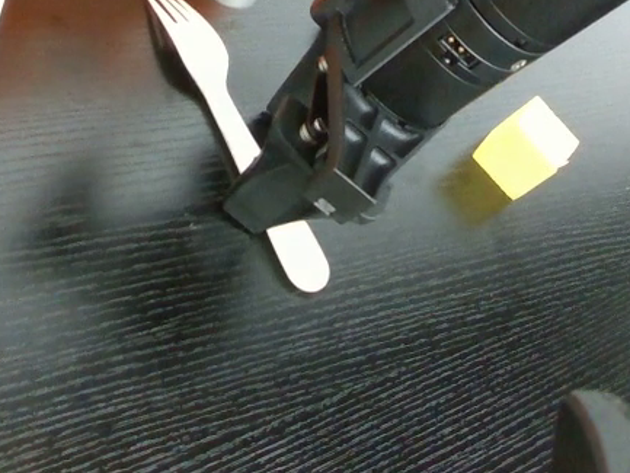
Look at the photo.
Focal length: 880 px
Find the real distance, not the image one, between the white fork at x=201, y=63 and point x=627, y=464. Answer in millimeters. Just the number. 361
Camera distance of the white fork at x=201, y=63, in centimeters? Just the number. 42.6
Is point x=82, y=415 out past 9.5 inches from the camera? yes
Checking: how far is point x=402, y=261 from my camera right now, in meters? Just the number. 0.437
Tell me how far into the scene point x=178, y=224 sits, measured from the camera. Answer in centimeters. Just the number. 37.5
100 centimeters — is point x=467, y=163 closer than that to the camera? yes
